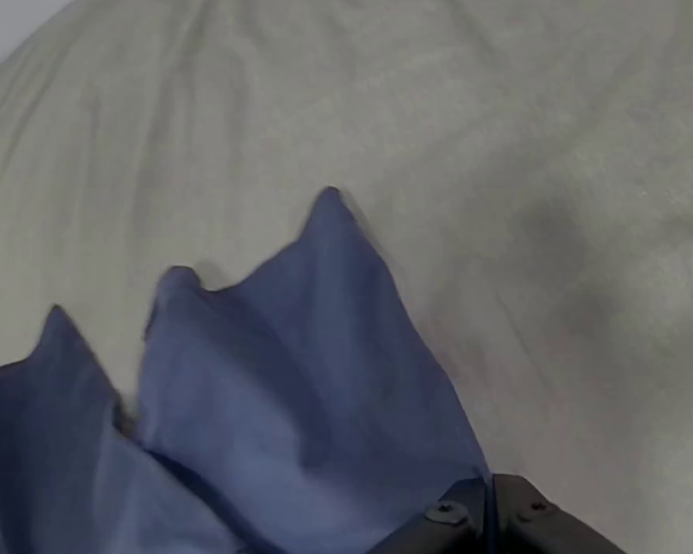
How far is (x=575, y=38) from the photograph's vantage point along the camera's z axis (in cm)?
20.1

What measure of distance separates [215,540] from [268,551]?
24 mm

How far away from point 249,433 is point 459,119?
0.169 m

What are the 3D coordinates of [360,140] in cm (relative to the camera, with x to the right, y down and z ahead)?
(0.5, -6.7, 21.7)

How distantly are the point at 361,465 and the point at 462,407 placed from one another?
43 mm

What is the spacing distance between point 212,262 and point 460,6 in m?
0.208

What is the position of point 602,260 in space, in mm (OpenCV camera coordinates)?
(97, -7, 151)

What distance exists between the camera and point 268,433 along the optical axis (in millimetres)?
169

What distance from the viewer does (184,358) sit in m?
0.197

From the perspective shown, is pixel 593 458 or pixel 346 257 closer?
pixel 593 458

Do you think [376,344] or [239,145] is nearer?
[376,344]

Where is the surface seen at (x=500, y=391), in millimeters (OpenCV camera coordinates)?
(53, 41, 148)

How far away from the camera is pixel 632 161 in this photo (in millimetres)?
161

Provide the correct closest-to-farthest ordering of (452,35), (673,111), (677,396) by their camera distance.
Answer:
(677,396) < (673,111) < (452,35)

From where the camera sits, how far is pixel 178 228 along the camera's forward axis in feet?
0.779

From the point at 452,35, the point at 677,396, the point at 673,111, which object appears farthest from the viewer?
the point at 452,35

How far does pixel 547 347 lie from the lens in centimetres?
14.8

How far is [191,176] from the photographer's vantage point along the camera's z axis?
0.251 metres

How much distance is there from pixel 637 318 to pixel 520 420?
2.32 inches

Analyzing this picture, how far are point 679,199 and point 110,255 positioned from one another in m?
0.299

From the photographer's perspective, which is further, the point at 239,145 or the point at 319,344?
the point at 239,145

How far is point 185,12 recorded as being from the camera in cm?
37.5

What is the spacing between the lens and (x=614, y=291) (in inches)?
5.71
